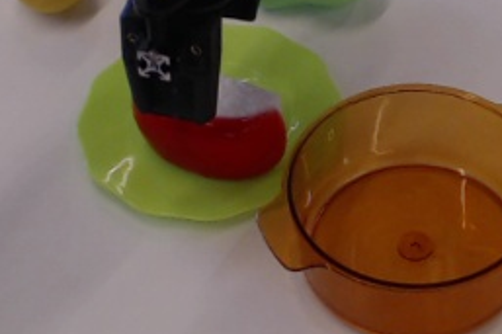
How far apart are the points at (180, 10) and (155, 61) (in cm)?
1.7
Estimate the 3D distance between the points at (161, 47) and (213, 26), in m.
0.018
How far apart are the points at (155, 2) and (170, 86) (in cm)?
5.2
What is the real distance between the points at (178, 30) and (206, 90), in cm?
2.6
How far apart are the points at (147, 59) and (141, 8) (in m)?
0.021
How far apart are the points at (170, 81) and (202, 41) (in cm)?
3.2
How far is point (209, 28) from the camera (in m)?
0.362
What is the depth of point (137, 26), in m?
0.362
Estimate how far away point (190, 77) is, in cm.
37.2
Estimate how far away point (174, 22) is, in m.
0.358
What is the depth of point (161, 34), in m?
0.354
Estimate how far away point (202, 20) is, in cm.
36.2
